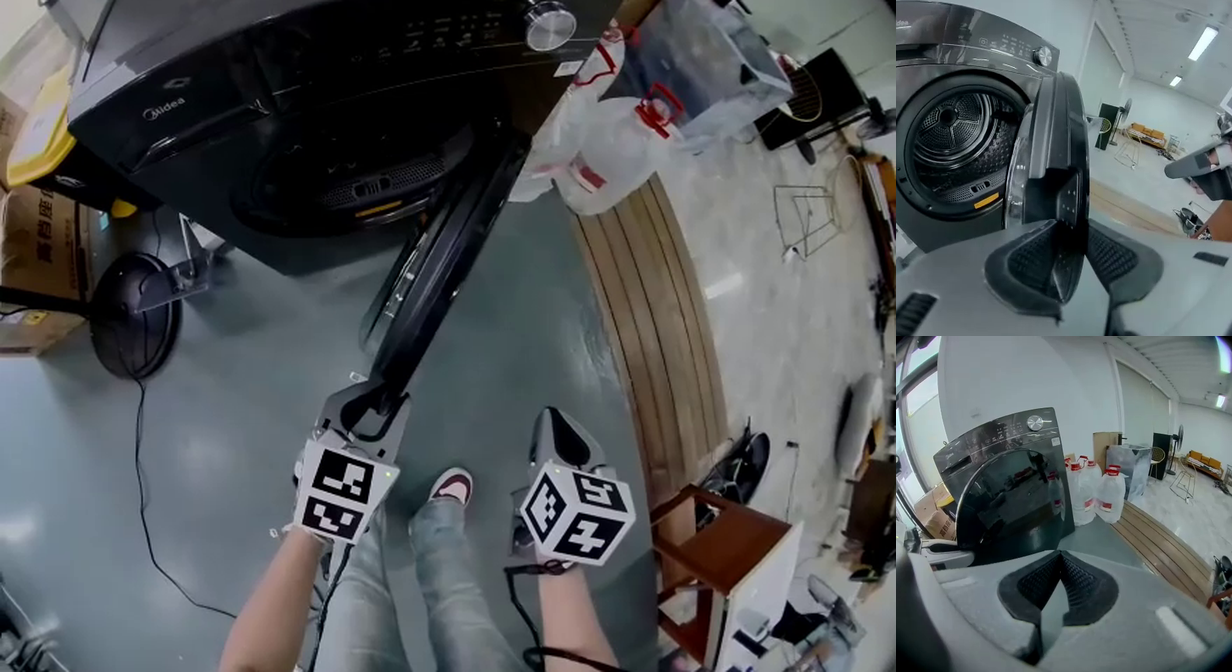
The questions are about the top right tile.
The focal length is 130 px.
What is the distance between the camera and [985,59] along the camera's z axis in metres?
0.20

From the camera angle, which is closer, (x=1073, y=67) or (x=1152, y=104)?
(x=1073, y=67)

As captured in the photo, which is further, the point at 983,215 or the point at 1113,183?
the point at 1113,183

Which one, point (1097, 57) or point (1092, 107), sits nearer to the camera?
point (1097, 57)

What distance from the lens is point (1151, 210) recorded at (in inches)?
48.13

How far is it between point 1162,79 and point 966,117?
5.84m

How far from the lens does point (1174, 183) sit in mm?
2165

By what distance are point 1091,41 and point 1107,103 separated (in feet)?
7.40

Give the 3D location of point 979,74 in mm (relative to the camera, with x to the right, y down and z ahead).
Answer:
(-195, -208, 218)

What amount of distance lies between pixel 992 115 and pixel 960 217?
595mm

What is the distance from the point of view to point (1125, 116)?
10.636 ft

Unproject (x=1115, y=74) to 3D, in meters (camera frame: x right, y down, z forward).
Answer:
(1.551, -2.811, 3.131)

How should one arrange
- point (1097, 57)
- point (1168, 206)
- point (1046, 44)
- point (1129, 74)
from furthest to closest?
point (1129, 74) > point (1097, 57) > point (1168, 206) > point (1046, 44)

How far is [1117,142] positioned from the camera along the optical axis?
391.7 cm

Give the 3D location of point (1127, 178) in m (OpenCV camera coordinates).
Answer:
(1.038, 0.185, 1.968)

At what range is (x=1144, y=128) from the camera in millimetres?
4665

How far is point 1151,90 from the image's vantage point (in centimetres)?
393.1

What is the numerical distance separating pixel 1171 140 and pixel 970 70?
612.7 centimetres

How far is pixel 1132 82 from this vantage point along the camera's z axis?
4.23 meters

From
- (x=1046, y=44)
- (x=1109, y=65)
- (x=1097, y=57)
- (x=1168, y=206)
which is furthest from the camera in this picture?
(x=1109, y=65)

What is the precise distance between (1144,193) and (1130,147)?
248.0cm

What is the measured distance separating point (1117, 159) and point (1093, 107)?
53.90 inches

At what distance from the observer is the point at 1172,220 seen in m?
1.19
